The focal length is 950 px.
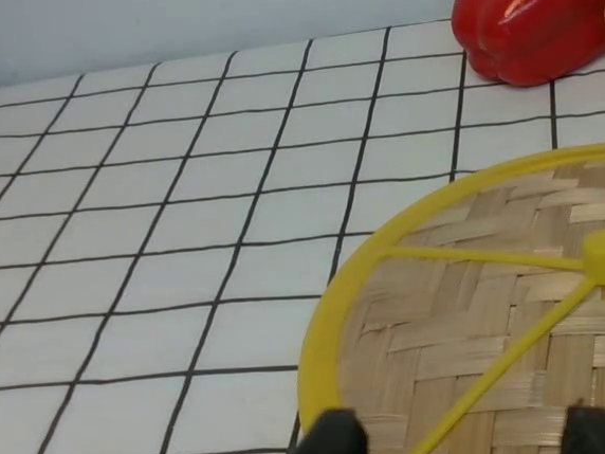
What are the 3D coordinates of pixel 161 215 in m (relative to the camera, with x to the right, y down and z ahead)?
(-0.062, -0.005, 0.440)

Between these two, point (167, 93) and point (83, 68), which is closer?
point (167, 93)

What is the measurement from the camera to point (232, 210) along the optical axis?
16.88 inches

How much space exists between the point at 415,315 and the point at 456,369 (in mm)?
33

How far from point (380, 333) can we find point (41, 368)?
13.2cm

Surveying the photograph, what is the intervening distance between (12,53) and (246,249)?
27.4cm

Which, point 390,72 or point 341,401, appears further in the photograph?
point 390,72

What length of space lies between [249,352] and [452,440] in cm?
9.9

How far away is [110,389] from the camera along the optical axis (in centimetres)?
35.4

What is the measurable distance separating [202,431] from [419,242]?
0.342 ft

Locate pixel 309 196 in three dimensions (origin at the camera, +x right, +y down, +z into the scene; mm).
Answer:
(3, -14, 424)

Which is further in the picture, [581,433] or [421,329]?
[421,329]

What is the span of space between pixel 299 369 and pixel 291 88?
0.714ft

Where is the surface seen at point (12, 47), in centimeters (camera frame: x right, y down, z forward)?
(-17.0, -10.7, 60.2)

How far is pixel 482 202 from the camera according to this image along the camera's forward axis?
0.368 metres

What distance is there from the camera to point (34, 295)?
1.349 feet

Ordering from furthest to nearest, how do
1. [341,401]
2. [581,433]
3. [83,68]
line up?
[83,68] > [341,401] > [581,433]

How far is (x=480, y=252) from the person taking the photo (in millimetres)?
333

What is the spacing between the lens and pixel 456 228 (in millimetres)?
359

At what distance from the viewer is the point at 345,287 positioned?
35.5 cm

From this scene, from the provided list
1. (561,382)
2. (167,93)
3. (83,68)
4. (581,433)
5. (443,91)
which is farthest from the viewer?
(83,68)

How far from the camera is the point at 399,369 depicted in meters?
0.307

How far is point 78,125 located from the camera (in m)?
0.526
